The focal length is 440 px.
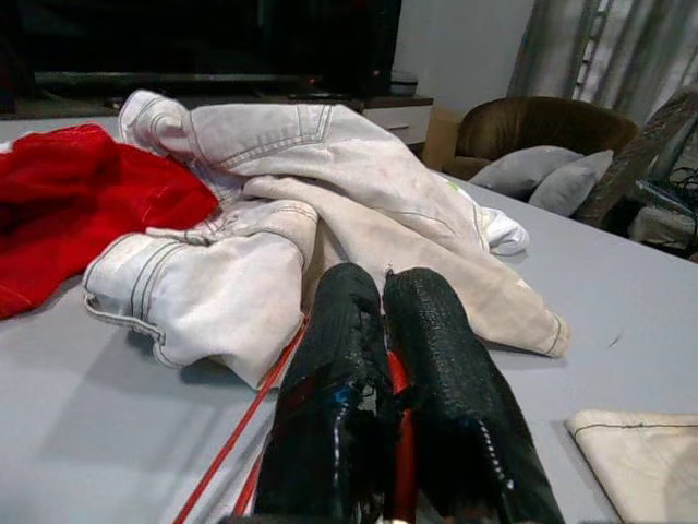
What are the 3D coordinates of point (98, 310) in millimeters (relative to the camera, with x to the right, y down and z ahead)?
(-149, 30, 265)

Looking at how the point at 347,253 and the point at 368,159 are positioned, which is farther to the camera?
the point at 368,159

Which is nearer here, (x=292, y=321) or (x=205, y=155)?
(x=292, y=321)

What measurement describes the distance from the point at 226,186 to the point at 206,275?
0.773 ft

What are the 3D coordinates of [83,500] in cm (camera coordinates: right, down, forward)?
(-13.5, 12.2, 22.7)

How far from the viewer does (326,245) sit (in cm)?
34.4

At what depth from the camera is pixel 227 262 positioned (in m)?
0.281

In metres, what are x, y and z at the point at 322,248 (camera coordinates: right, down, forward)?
(-0.021, -0.009, 0.345)

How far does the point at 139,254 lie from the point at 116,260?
1.3cm

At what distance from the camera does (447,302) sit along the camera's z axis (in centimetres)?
8.0

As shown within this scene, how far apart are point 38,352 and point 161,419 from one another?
117mm

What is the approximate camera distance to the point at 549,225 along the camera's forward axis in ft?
2.144

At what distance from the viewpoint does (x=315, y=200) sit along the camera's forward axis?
36.0cm

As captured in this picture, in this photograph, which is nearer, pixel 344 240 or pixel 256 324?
pixel 256 324

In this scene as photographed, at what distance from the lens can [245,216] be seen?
1.210ft

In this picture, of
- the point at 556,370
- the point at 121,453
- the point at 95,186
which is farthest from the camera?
the point at 95,186

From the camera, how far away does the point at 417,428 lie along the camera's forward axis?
2.45 inches

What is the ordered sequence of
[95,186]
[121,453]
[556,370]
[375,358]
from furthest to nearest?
1. [95,186]
2. [556,370]
3. [121,453]
4. [375,358]

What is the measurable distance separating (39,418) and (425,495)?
11.47 inches

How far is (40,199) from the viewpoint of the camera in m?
0.368

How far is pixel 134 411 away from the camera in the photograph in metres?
0.278

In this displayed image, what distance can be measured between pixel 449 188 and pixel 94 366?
375mm

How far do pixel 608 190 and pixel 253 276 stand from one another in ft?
4.270
